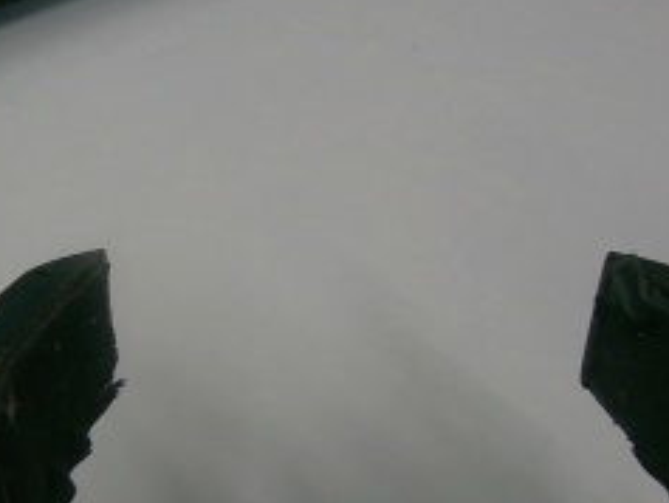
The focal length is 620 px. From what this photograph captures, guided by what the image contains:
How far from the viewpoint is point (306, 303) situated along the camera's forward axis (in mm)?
197

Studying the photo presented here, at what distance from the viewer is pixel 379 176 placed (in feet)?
0.802

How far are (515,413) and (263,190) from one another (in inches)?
4.55

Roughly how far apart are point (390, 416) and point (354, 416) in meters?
0.011

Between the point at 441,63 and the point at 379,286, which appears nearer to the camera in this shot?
the point at 379,286

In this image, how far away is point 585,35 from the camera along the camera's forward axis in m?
0.347

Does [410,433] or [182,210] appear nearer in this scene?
[410,433]

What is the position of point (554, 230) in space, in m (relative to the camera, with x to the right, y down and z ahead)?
(0.082, -0.008, 0.238)

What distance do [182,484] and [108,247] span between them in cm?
8.6

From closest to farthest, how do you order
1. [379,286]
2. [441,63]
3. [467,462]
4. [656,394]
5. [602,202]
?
[656,394], [467,462], [379,286], [602,202], [441,63]

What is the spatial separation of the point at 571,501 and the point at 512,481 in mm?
16

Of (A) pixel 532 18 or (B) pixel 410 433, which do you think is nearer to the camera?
(B) pixel 410 433

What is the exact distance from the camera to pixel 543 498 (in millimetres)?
166

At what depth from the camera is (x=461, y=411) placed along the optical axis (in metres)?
0.180

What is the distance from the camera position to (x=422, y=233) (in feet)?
0.744

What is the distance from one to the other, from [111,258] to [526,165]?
17.0 cm

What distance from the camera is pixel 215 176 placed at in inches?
9.10

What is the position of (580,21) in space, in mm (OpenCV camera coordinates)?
(138, -130, 358)

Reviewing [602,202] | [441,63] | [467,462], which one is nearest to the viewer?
[467,462]

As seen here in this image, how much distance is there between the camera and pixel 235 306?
0.193m

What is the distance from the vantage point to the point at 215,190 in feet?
0.740

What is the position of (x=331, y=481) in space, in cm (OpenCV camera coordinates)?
(-0.1, 6.0, 16.0)
